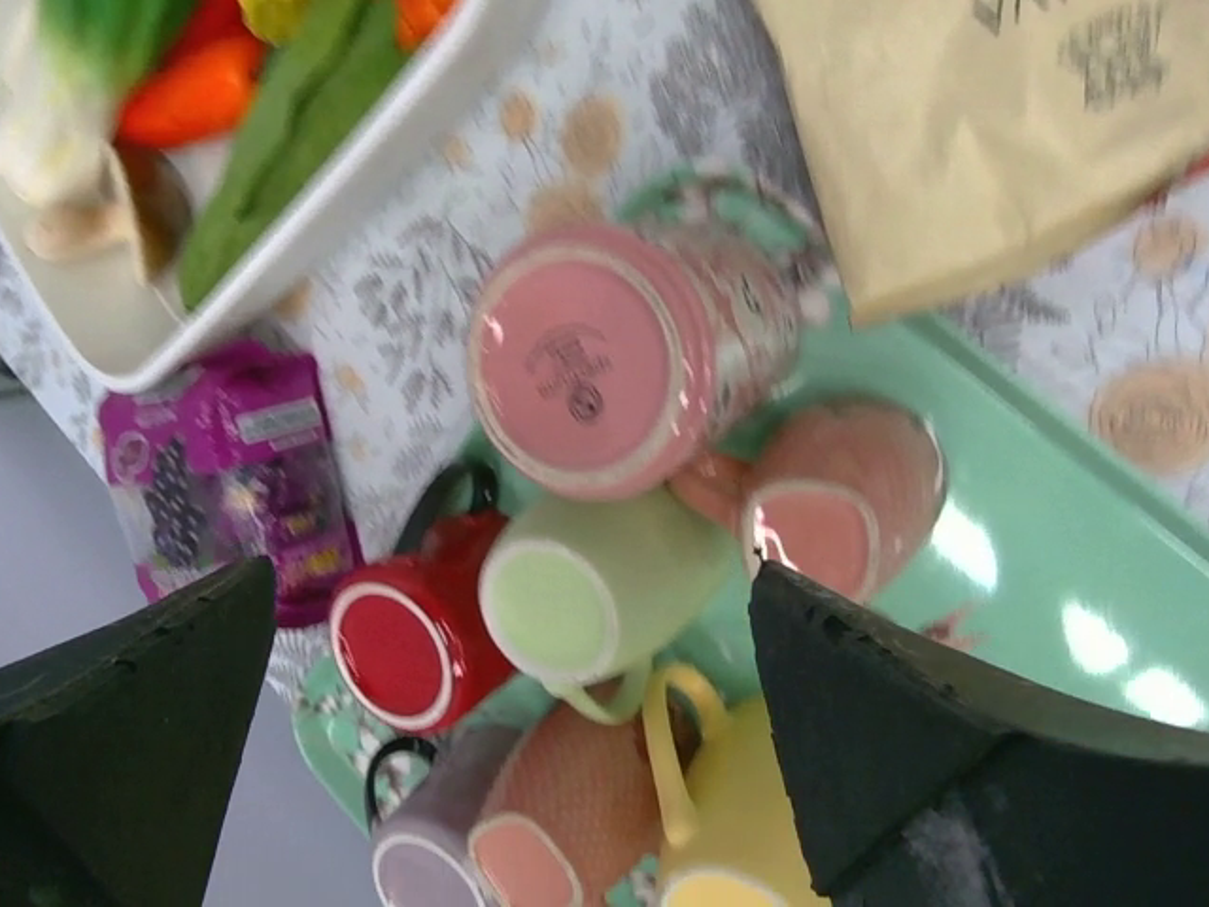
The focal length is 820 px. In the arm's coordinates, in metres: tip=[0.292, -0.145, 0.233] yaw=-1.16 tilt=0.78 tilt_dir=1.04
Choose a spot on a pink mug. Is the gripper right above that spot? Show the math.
Pink mug: pixel (830, 505)
Spot straight below the gripper: (699, 442)
Gap right in the image ≈ 0.036 m
Gap up in the image ≈ -0.020 m
Image right, in the arm's axes = (cos(yaw), sin(yaw)) = (cos(-1.16), sin(-1.16)) = (0.399, -0.917)
Image up, in the arm's axes = (-sin(yaw), cos(yaw)) = (0.917, 0.399)
Move = gap right × image right + gap up × image up = 0.036 × (0.399, -0.917) + (-0.020) × (0.917, 0.399) = (-0.004, -0.041) m
Goal = tip + move = (0.292, -0.145) + (-0.004, -0.041) = (0.288, -0.186) m
Distance to move = √((-0.004)² + (-0.041)²) = 0.041 m
Lined up (within 0.02 m)? 0.041 ≥ 0.02, so no
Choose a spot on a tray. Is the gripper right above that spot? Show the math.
Tray: pixel (135, 339)
Spot straight below the gripper: (699, 442)
Gap right in the image ≈ -0.356 m
Gap up in the image ≈ 0.001 m
Image right, in the arm's axes = (cos(yaw), sin(yaw)) = (cos(-1.16), sin(-1.16)) = (0.399, -0.917)
Image up, in the arm's axes = (-sin(yaw), cos(yaw)) = (0.917, 0.399)
Move = gap right × image right + gap up × image up = -0.356 × (0.399, -0.917) + 0.001 × (0.917, 0.399) = (-0.141, 0.327) m
Goal = tip + move = (0.292, -0.145) + (-0.141, 0.327) = (0.151, 0.182) m
Distance to move = √((-0.141)² + 0.327²) = 0.356 m
Lined up (within 0.02 m)? 0.356 ≥ 0.02, so no
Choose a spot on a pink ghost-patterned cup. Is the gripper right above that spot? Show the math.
Pink ghost-patterned cup: pixel (635, 320)
Spot straight below the gripper: (699, 442)
Gap right in the image ≈ -0.018 m
Gap up in the image ≈ 0.035 m
Image right, in the arm's axes = (cos(yaw), sin(yaw)) = (cos(-1.16), sin(-1.16)) = (0.399, -0.917)
Image up, in the arm's axes = (-sin(yaw), cos(yaw)) = (0.917, 0.399)
Move = gap right × image right + gap up × image up = -0.018 × (0.399, -0.917) + 0.035 × (0.917, 0.399) = (0.025, 0.030) m
Goal = tip + move = (0.292, -0.145) + (0.025, 0.030) = (0.317, -0.115) m
Distance to move = √(0.025² + 0.030²) = 0.039 m
Lined up (within 0.02 m)? 0.039 ≥ 0.02, so no
